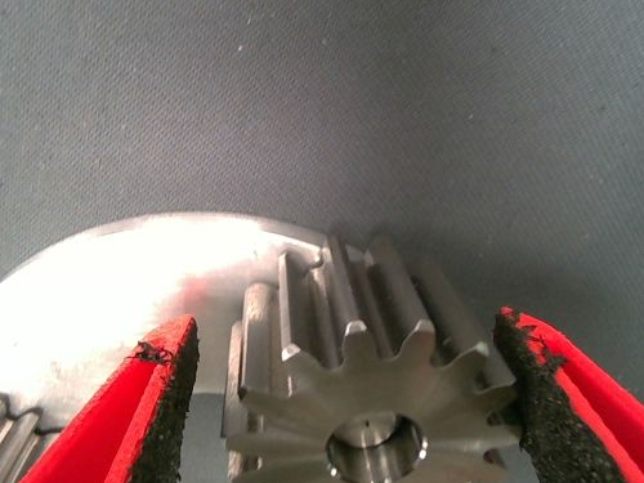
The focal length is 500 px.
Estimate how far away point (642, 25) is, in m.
0.10
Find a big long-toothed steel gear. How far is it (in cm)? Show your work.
Pixel: (359, 408)
Endpoints: (228, 374), (510, 374)
Apparent size = 510 - 228 = 282 px
Physical size: about 4.5 cm
Distance = focal length * physical size / apparent size = 500 * 4.5 / 282 = 8.0 cm
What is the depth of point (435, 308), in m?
0.08
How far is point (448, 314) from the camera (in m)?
0.08
